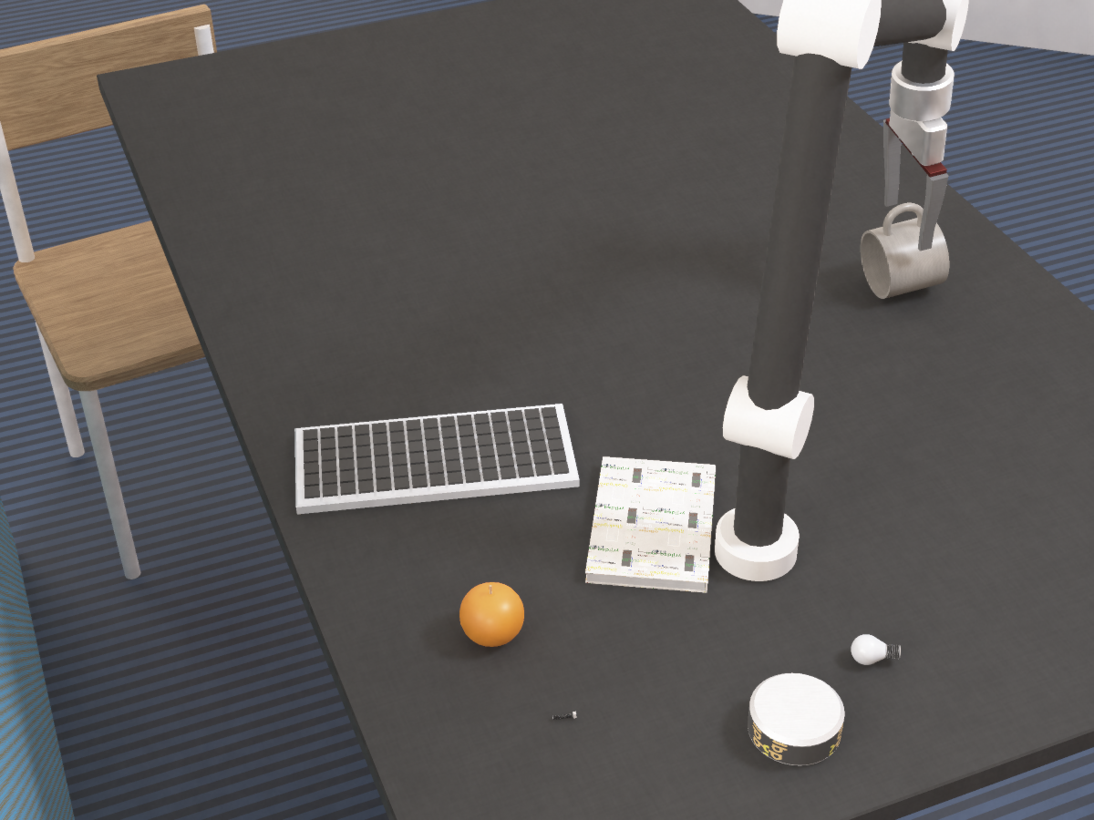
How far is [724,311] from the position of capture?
78.22 inches

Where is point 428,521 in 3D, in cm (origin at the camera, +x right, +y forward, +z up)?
(-12.5, 170.2, -11.7)

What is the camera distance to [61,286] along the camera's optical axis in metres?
2.828

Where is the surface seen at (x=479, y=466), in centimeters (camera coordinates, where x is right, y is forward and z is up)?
(-7.2, 174.9, -6.0)

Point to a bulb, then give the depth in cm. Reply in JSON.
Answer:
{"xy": [872, 650], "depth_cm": 152.3}

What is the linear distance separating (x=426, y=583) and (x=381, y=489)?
135 millimetres

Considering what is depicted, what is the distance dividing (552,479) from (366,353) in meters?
0.331

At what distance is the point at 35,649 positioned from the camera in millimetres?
2685

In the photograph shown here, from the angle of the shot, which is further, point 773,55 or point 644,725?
point 773,55

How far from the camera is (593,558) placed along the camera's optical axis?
64.40 inches

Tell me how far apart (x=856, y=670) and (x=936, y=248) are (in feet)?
2.060

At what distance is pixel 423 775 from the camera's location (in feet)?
4.746

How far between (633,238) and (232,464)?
131.2cm

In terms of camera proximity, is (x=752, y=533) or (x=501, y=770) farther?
(x=752, y=533)

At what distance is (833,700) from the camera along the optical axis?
1.463 metres

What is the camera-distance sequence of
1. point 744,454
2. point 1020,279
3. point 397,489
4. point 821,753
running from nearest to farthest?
point 821,753 < point 744,454 < point 397,489 < point 1020,279

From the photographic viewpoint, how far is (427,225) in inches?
84.43

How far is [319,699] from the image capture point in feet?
8.841

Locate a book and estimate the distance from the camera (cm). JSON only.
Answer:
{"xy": [652, 525], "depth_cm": 167.3}
